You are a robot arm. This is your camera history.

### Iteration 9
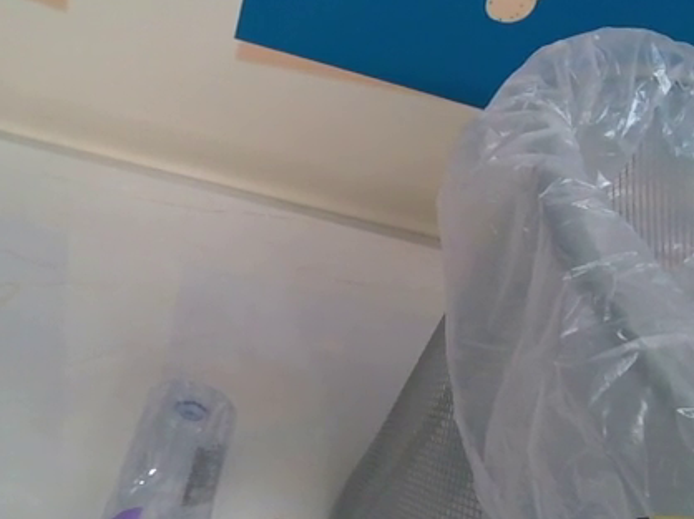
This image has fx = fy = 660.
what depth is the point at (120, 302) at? About 0.458 metres from the camera.

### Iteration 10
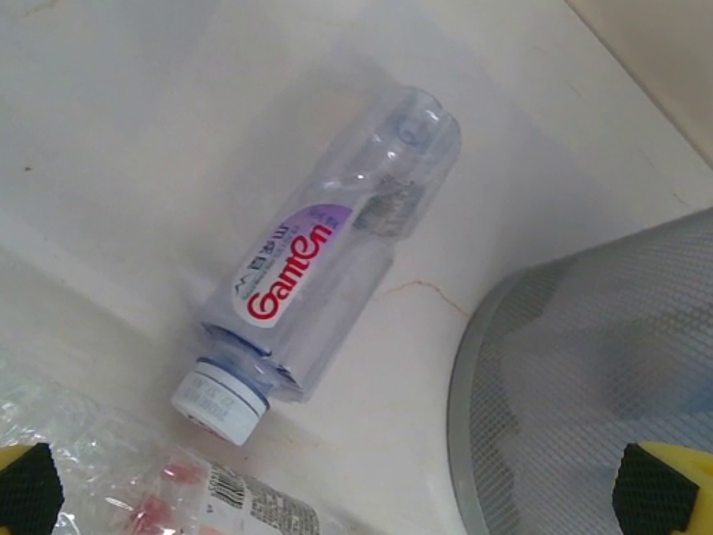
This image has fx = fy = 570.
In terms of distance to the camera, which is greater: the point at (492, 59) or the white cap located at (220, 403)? The point at (492, 59) is further.
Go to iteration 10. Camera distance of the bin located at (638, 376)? That's 0.233 metres.

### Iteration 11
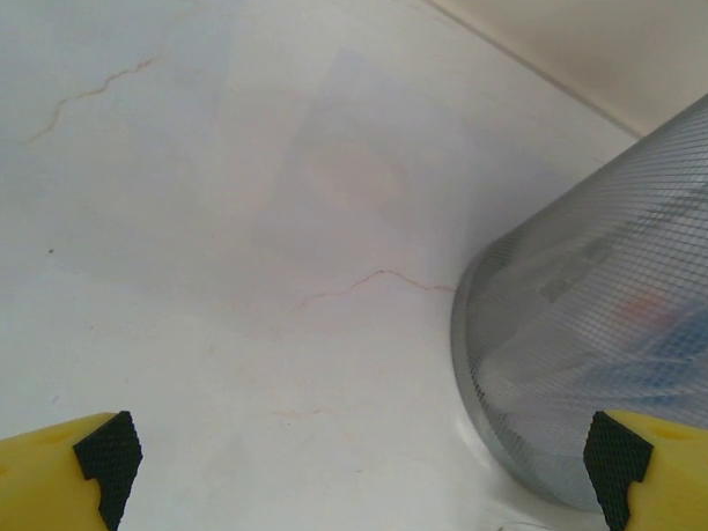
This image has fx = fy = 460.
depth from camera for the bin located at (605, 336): I'd say 0.211 metres.
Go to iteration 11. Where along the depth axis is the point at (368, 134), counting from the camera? The point at (368, 134) sits about 0.355 metres away.
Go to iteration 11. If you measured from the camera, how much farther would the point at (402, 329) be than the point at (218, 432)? The gap is 0.067 metres.
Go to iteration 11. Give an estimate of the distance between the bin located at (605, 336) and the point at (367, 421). roughly 0.142 metres
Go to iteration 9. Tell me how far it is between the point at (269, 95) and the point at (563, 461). Approximately 0.439 metres.
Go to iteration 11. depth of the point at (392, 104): Somewhere near 0.377 metres.
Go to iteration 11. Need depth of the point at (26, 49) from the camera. 0.270 metres, roughly.
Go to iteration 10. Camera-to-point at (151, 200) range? Approximately 0.240 metres.
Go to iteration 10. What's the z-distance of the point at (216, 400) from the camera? Approximately 0.198 metres.
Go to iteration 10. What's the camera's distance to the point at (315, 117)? It's 0.297 metres away.
